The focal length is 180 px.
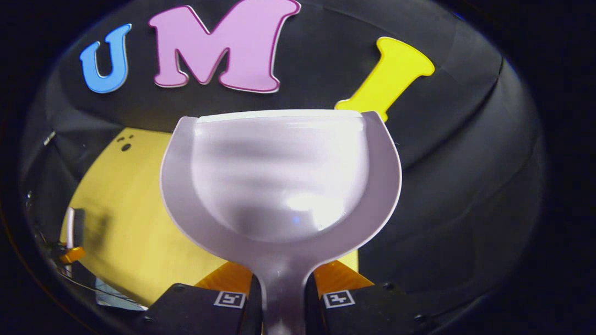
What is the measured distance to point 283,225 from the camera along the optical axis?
0.461ft

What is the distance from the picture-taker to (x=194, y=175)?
0.148 meters

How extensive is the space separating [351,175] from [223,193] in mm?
118

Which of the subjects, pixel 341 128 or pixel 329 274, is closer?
pixel 329 274

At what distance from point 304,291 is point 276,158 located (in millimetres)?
123

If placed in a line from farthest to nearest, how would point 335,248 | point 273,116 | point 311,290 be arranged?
1. point 273,116
2. point 335,248
3. point 311,290

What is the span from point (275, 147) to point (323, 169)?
5.0 centimetres

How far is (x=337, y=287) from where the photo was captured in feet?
0.245

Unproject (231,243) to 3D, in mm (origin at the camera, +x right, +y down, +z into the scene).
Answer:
(-50, 66, 117)

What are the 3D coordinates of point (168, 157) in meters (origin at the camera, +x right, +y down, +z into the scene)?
(-0.113, -0.011, 0.124)

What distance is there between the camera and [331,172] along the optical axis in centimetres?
15.7

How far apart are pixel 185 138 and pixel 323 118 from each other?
0.139m

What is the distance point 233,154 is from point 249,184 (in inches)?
1.47

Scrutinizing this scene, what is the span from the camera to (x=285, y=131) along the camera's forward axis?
161 millimetres

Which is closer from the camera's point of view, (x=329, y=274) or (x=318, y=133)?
(x=329, y=274)

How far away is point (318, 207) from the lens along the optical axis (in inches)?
5.80

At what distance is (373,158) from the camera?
0.156m

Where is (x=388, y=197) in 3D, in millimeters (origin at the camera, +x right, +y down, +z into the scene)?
(72, 26, 124)

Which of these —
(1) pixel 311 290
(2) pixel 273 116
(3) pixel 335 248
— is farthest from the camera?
(2) pixel 273 116

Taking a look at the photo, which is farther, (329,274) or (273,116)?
(273,116)

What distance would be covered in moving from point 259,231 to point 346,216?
0.250ft

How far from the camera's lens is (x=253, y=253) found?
114 mm

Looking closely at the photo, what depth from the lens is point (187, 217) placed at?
110 millimetres
